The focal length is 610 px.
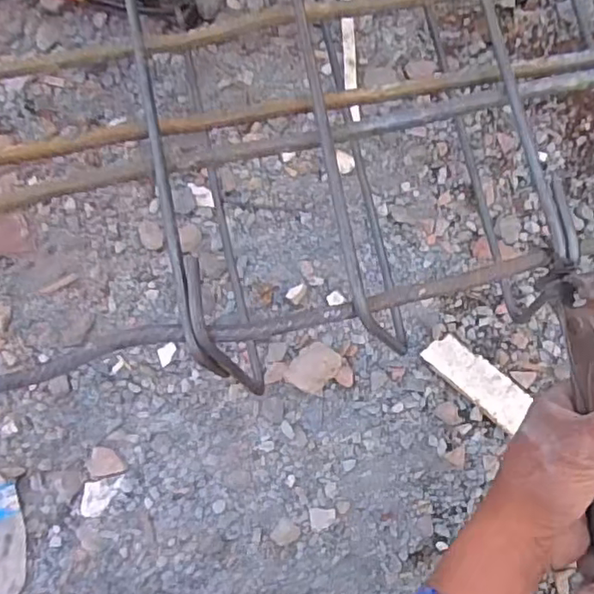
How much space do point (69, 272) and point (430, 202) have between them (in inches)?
13.88

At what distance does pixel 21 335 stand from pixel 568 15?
61.3 cm

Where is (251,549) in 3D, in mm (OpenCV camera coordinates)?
(-40, 225, 536)

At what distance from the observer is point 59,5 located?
707 millimetres

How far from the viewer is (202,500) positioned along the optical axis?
21.90 inches

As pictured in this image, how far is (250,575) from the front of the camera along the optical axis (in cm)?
52.9

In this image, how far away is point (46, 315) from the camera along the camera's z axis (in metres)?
0.625

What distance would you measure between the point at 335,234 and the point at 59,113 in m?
0.309

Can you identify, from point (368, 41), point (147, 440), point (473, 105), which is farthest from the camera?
point (368, 41)

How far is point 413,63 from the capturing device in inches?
24.74

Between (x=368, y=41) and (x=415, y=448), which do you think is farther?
(x=368, y=41)

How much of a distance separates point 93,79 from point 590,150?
1.636 feet

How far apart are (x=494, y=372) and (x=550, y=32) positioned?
1.137 ft

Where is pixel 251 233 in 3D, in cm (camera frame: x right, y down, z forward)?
(-4.0, -5.8, 61.7)

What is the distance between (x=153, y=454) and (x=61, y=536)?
0.109m

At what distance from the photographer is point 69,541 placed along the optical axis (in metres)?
0.568

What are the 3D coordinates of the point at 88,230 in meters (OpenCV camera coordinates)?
(-0.197, -0.061, 0.646)

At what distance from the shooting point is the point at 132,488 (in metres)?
0.567

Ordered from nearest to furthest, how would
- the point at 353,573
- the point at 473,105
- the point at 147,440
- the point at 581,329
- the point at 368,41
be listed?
the point at 581,329 → the point at 473,105 → the point at 353,573 → the point at 147,440 → the point at 368,41

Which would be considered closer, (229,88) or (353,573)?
(353,573)

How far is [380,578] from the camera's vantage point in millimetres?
512

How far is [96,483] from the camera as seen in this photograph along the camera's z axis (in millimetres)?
574

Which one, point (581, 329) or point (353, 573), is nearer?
point (581, 329)
